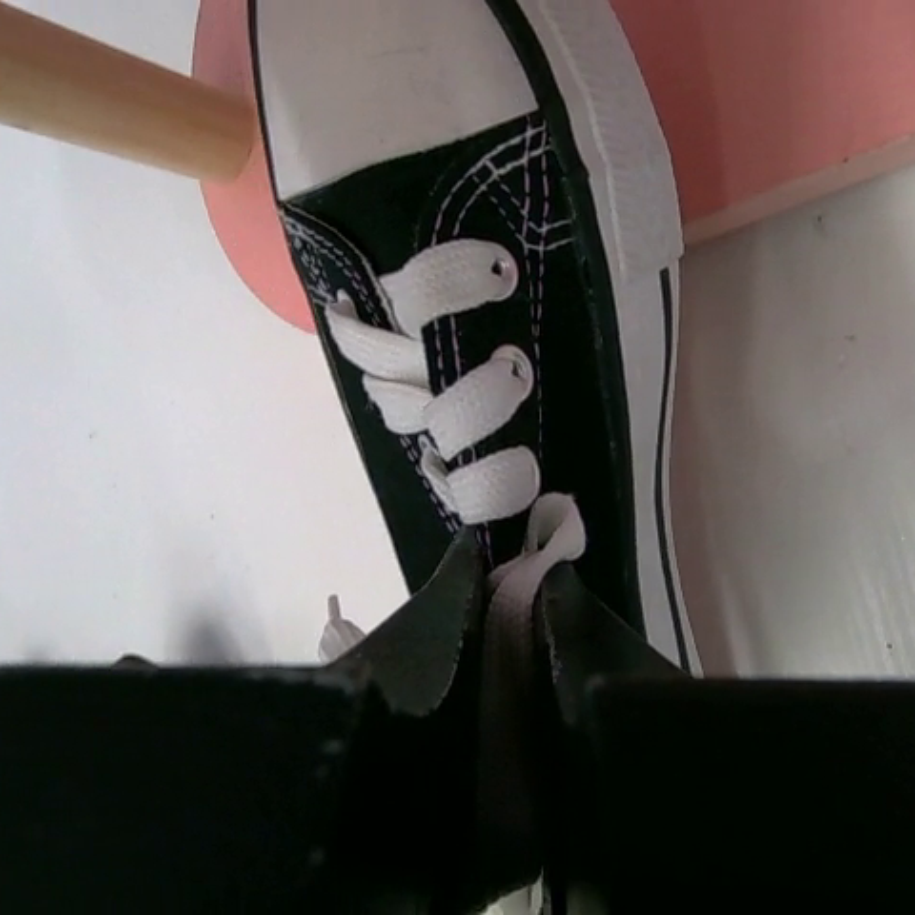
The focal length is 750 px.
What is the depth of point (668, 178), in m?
0.14
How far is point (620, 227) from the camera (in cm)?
13.3
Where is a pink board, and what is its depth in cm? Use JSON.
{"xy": [790, 100], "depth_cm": 15.5}
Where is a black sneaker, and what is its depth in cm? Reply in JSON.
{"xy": [475, 191], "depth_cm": 13.3}
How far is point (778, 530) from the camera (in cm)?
18.9
